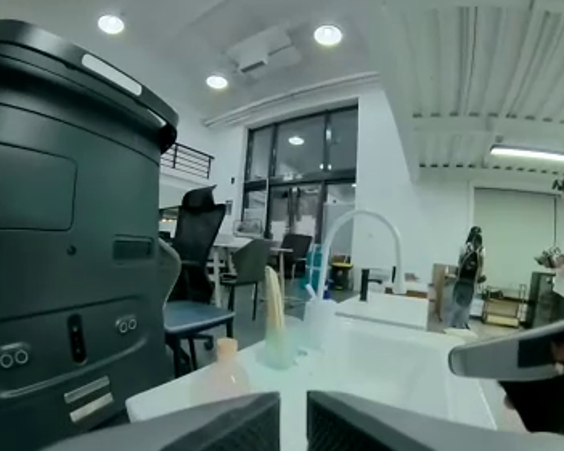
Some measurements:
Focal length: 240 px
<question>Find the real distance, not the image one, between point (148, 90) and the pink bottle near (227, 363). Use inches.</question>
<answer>The distance is about 19.8 inches.</answer>
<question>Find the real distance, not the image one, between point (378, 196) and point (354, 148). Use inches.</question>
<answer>The distance is about 49.2 inches.</answer>
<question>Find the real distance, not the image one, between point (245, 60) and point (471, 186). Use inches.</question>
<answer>The distance is about 192.3 inches.</answer>
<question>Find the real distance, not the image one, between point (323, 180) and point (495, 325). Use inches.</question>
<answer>The distance is about 170.4 inches.</answer>
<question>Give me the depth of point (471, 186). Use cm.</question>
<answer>Close to 372.1 centimetres.</answer>
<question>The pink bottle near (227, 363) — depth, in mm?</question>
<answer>296 millimetres, roughly.</answer>
